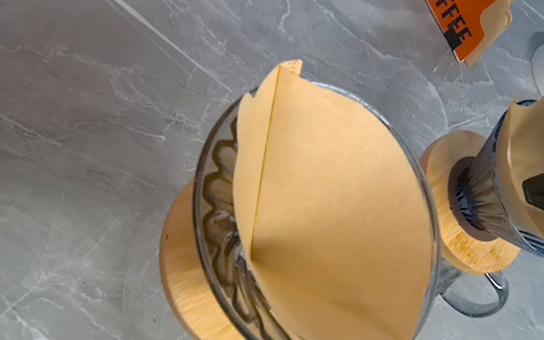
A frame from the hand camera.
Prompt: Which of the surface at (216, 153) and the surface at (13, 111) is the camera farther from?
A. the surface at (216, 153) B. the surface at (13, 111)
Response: B. the surface at (13, 111)

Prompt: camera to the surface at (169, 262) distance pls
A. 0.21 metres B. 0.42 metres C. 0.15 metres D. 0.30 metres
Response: A. 0.21 metres

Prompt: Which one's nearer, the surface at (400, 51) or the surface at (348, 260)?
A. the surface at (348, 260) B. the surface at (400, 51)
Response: A. the surface at (348, 260)

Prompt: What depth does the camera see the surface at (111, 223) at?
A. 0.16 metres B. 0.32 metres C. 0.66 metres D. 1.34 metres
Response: B. 0.32 metres

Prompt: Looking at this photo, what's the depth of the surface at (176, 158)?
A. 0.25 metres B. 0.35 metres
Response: B. 0.35 metres

